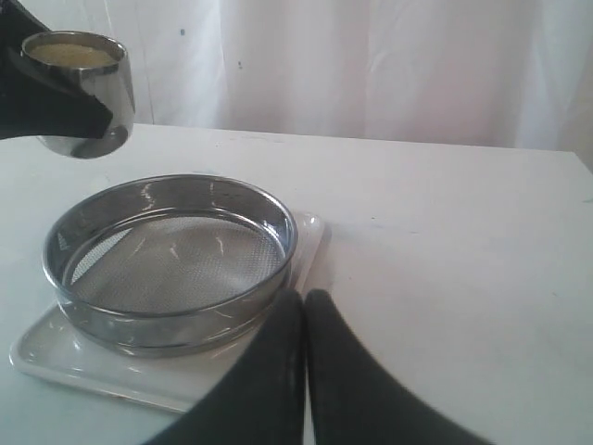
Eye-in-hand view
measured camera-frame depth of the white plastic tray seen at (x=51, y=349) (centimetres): 33.9
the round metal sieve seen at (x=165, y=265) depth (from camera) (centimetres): 41.8
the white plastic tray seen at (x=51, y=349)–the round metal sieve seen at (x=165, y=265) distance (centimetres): 11.2
